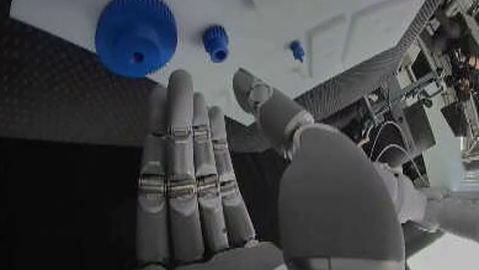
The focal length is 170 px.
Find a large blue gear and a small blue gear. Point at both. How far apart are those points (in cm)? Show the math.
Large blue gear: at (134, 35), depth ~ 7.8 cm
Small blue gear: at (217, 41), depth ~ 12.1 cm
Difference across the image ~ 4.6 cm
Depth difference = 12.1 - 7.8 = 4.3 cm
Distance = sqrt(difference across the image**2 + depth difference**2) = sqrt(4.6**2 + 4.3**2) = 6.3 cm
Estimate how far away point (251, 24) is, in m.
0.139
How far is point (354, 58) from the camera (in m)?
0.269
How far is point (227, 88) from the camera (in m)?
0.219
